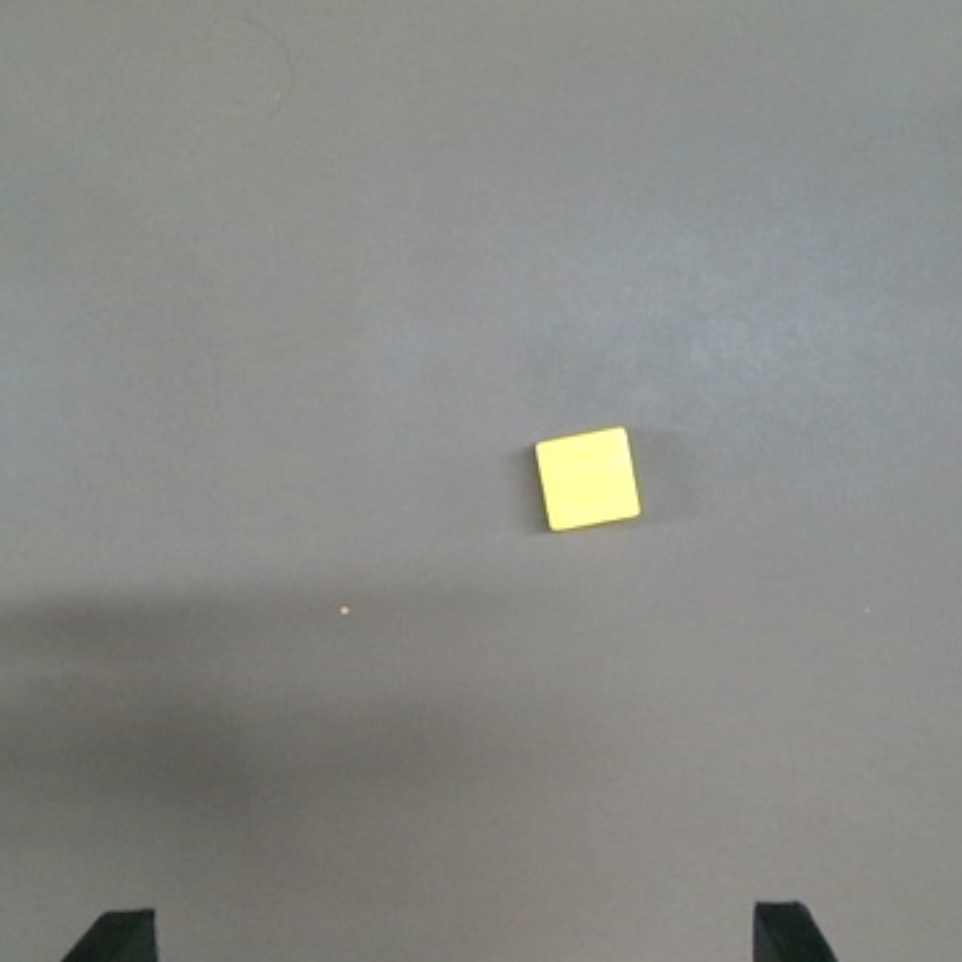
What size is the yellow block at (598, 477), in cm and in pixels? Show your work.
Real size ≈ 5.2 cm
Opposite edges: (542, 487), (634, 471)
Apparent size = √((634 − 542)² + (487 − 471)²) = 93 px
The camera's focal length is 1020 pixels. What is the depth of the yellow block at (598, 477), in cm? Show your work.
Distance from the camera = focal length × real size / apparent size = 1020 × 5.2 / 93 = 57.0 cm
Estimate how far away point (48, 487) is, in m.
0.605
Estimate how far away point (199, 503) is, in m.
0.603
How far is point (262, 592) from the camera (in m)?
0.608
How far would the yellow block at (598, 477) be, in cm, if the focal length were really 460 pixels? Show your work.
Distance from the camera = focal length × real size / apparent size = 460 × 5.2 / 93 = 25.7 cm
